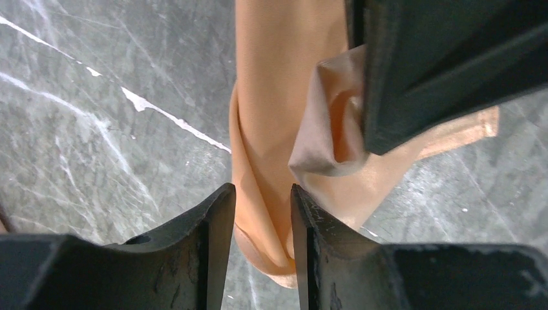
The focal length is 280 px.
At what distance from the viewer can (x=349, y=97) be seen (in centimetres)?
11.2

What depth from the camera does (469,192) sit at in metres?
0.16

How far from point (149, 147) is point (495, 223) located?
0.738ft

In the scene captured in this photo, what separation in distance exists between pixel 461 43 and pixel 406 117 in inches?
1.14

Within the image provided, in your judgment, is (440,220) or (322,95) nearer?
(322,95)

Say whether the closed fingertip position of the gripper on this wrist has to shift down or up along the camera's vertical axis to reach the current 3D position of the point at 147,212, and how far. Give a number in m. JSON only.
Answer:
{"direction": "down", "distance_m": 0.026}

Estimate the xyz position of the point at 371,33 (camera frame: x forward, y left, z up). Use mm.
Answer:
(74, -26, 33)

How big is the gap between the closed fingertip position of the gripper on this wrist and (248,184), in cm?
1.8

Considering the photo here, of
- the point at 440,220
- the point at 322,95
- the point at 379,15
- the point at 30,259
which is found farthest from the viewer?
the point at 440,220

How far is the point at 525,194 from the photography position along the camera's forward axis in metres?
0.15

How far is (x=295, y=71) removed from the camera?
0.493ft

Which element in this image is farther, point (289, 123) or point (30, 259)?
point (289, 123)

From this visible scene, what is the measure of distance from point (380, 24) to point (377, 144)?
0.168 feet

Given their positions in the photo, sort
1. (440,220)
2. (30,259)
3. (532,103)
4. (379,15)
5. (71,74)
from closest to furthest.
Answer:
(30,259)
(379,15)
(532,103)
(440,220)
(71,74)

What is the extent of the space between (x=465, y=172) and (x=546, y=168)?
0.04 metres

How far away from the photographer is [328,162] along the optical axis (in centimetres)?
11.8

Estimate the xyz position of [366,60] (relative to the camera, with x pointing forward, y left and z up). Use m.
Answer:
(0.084, -0.028, 0.029)

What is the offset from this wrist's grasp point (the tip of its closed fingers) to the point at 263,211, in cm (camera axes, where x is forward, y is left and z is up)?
(1.4, 0.0, -1.5)

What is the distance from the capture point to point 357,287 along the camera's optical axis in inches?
1.78

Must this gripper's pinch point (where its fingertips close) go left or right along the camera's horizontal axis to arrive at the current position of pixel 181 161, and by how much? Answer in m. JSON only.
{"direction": "left", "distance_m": 0.059}

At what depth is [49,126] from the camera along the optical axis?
21.4 cm

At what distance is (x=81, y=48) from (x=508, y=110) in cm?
26.1

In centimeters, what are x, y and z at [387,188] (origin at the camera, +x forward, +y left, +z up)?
(15.4, -6.3, -1.7)

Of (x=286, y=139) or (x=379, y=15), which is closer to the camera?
(x=379, y=15)

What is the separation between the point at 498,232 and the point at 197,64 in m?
0.21

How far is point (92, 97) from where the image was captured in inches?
7.78

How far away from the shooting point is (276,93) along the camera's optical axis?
0.508 ft
